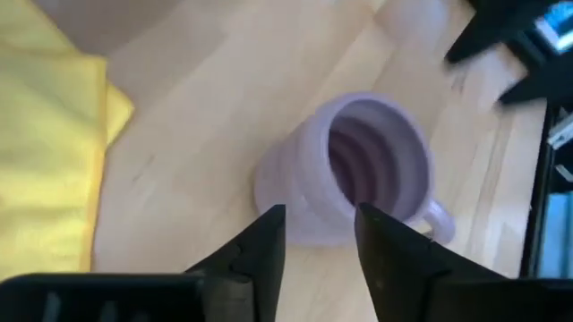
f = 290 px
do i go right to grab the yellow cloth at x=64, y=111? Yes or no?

no

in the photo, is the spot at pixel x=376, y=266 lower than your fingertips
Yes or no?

yes

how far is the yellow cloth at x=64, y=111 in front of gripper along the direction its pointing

3 inches

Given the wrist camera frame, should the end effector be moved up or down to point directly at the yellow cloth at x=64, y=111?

up

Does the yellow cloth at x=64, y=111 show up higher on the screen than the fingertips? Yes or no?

yes

